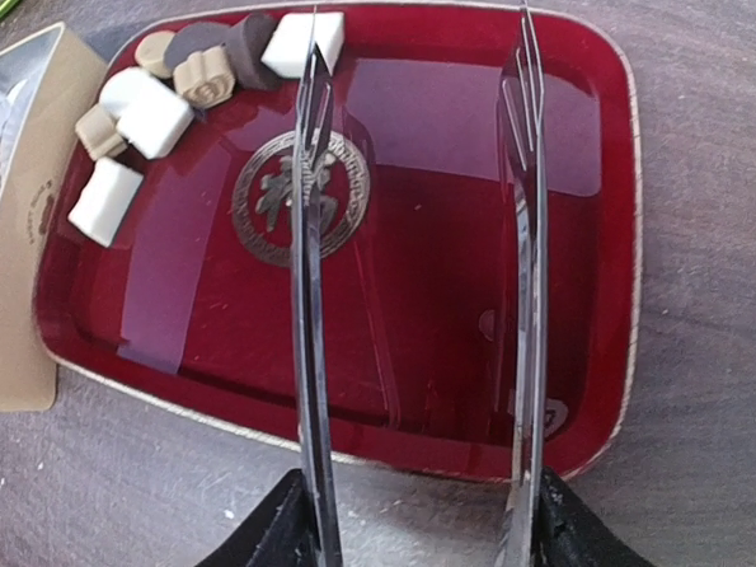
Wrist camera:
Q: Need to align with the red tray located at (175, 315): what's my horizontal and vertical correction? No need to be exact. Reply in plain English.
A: 95 mm to the left and 6 mm up in the gripper's frame.
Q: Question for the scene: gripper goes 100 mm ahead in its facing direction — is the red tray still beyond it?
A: Nope
